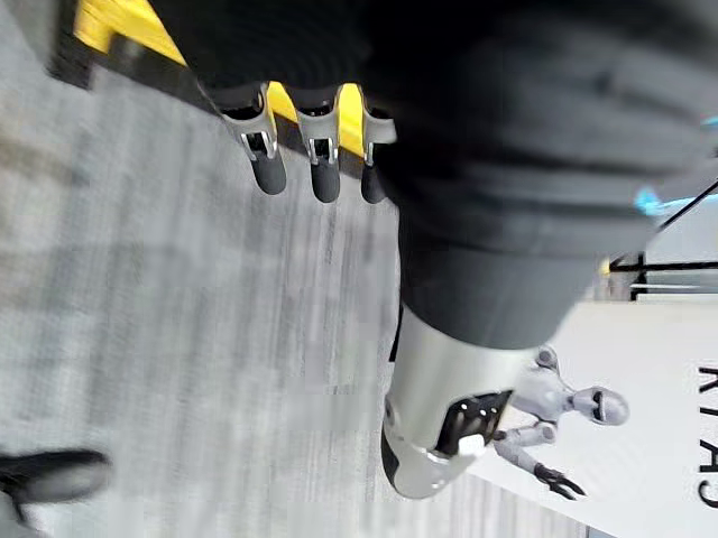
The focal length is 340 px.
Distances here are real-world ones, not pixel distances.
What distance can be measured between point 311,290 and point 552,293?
67.5cm

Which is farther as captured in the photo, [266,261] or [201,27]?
[266,261]

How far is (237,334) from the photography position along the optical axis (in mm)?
615

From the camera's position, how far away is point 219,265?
0.59 metres

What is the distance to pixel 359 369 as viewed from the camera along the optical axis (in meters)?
0.80

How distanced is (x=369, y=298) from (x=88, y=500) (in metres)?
0.60

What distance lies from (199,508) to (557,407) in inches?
28.03

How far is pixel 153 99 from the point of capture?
0.53 meters

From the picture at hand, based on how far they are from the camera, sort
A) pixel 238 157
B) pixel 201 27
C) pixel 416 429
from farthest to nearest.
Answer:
1. pixel 238 157
2. pixel 416 429
3. pixel 201 27

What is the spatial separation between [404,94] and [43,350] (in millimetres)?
603

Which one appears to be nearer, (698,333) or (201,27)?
(201,27)

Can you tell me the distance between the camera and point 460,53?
0.157 feet

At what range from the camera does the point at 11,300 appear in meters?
0.42

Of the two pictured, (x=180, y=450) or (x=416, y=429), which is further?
(x=180, y=450)

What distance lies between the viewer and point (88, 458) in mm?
468

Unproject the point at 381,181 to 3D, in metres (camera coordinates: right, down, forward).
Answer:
(0.002, -0.021, 0.074)

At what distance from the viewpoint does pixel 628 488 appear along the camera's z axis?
589mm

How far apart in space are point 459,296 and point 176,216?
23.58 inches

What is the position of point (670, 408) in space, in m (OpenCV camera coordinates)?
(0.503, 0.226, 0.568)

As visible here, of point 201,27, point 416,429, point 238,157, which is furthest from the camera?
point 238,157

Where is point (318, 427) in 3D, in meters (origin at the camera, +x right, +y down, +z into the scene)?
(-0.116, 0.330, 0.727)

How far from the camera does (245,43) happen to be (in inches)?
2.76

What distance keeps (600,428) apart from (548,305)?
2.475 ft
